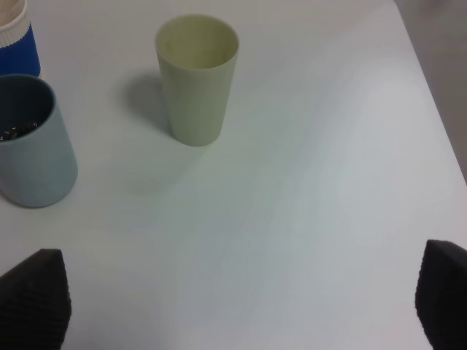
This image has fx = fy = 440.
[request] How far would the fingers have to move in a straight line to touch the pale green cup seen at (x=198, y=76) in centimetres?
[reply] It measures 26.1 centimetres.
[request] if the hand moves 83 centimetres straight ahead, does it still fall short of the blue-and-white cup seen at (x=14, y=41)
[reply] no
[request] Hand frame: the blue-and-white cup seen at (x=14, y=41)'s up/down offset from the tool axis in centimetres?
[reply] A correction of 3.3 centimetres up.
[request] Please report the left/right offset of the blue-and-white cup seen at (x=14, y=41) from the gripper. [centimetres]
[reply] That's 20.7 centimetres to the left.
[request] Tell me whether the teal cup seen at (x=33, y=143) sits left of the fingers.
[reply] yes
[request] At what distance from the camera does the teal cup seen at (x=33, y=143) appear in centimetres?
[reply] Its depth is about 31.9 centimetres.
